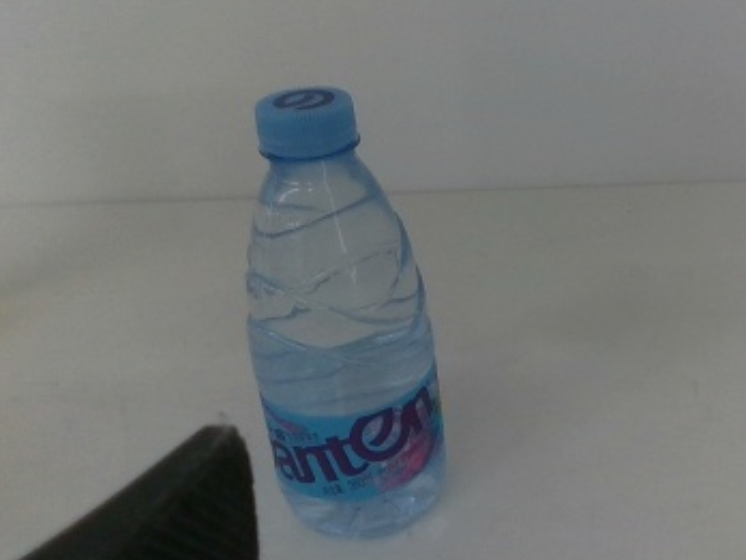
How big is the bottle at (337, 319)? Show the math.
True size ≈ 16.5 cm
Opposite edges: (305, 88), (368, 534)
Size in the image = √((368 - 305)² + (534 - 88)²) = 450 px
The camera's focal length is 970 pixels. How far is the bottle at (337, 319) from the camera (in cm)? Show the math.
Depth = focal length · true size / size in the image = 970 · 16.5 / 450 = 35.6 cm
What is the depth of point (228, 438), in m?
0.112
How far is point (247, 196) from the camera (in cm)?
67.0
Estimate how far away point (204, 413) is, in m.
0.443
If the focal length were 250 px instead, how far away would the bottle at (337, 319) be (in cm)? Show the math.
Depth = focal length · true size / size in the image = 250 · 16.5 / 450 = 9.2 cm
